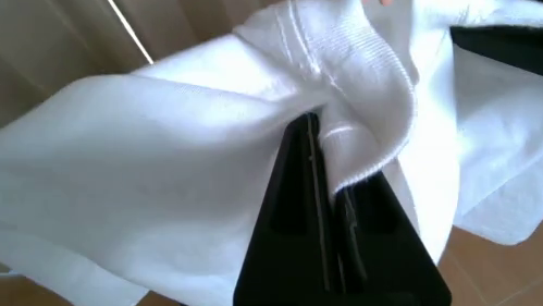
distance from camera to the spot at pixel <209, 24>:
33.0 inches.
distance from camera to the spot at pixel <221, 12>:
32.3 inches.
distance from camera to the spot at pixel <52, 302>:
54.2 inches.
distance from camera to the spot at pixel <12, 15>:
25.5 inches.
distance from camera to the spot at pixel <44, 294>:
55.2 inches.
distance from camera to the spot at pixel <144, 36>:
30.8 inches.
